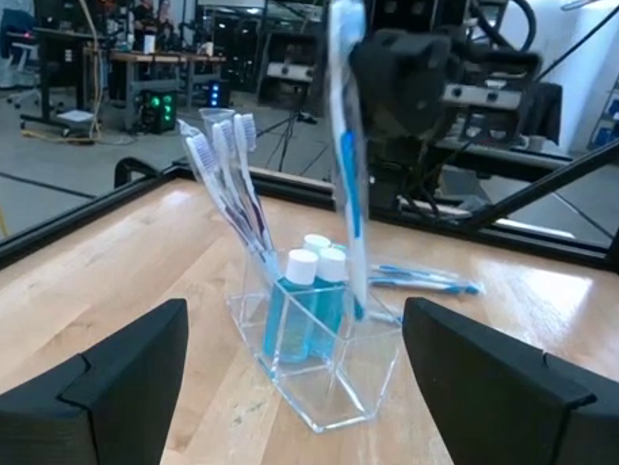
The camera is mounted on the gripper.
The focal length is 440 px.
[request] Should the jaws be shifted right to match up with the wrapped toothbrush at (348, 149)? True or false?
[reply] true
[request] If the end effector travels 40 centimetres straight along where it's pointed, does it stop short of the wrapped toothbrush at (348, 149)? True or false?
[reply] false
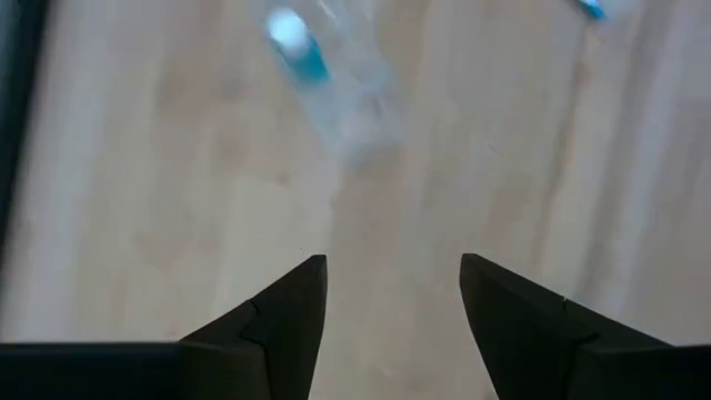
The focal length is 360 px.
[request] Should the jaws be shifted right to match up with the cup at (353, 95)? True or false?
[reply] false
[request] If the end effector travels 30 centimetres straight along where it's pointed, does it stop short of the cup at (353, 95)? True or false?
[reply] false
